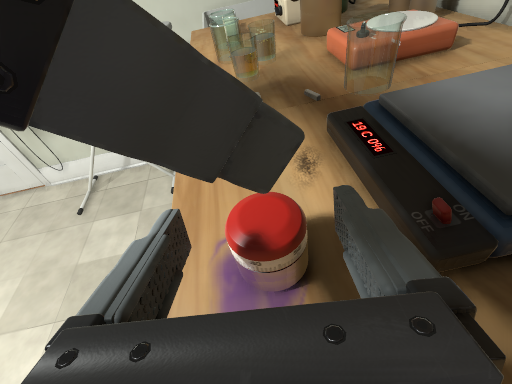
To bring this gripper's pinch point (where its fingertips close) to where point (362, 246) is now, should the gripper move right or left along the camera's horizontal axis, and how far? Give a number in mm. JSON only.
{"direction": "right", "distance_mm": 38}

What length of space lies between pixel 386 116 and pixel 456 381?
12.00 inches

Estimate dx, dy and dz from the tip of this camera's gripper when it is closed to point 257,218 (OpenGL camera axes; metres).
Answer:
(0.000, -0.004, -0.036)

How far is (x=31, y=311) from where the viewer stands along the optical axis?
1.263 meters

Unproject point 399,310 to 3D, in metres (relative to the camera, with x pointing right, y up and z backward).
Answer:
(0.032, -0.026, -0.058)

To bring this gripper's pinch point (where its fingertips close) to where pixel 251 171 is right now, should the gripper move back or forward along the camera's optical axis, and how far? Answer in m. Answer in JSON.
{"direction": "back", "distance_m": 0.064}

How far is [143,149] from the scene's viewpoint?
0.203 feet

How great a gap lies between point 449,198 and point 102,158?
2.150 meters

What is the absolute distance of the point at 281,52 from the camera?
61.5 cm

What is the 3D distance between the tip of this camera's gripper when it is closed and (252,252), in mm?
34

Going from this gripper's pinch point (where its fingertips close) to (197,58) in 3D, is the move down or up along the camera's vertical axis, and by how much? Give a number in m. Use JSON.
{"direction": "up", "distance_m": 0.045}

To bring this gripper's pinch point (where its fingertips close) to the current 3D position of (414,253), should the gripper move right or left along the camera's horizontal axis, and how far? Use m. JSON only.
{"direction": "right", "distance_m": 0.051}

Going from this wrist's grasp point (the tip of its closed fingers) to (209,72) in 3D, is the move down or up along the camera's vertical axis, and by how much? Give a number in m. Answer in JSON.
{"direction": "up", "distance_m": 0.043}

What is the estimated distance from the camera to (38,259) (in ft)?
4.899

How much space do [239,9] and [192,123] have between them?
5.390 feet

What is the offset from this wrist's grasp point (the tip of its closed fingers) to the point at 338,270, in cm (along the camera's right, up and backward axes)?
(6.7, -4.9, -6.3)

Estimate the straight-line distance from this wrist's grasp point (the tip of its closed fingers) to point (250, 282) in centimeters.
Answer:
8.2

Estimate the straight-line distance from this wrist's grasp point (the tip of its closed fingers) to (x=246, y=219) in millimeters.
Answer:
38

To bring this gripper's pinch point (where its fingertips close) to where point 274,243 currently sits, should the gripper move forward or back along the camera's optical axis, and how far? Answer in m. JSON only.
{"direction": "forward", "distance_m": 0.021}

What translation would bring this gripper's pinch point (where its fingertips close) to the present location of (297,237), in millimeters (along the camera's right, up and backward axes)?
(27, -16, -26)
